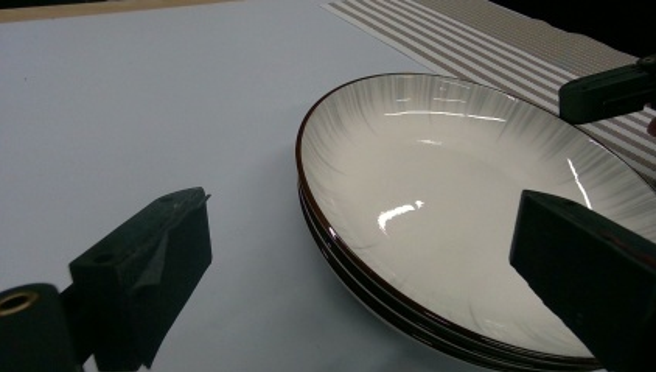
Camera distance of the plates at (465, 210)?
I'd say 199 mm.
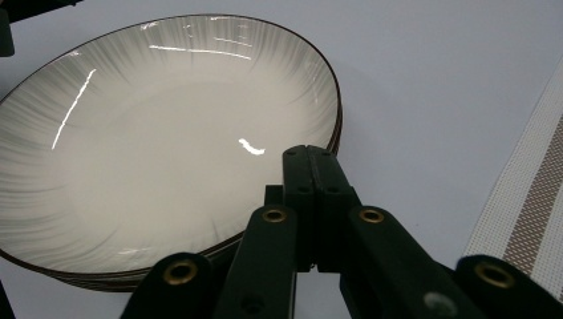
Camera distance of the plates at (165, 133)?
I'd say 189 mm.
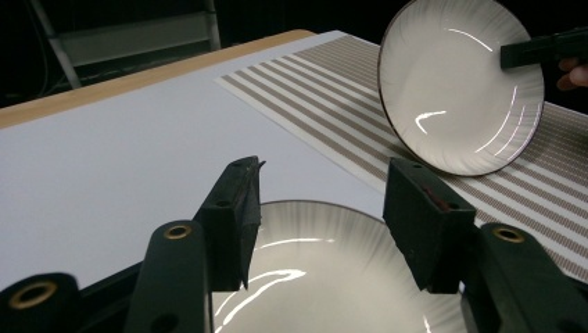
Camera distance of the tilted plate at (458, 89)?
I'd say 309 mm.
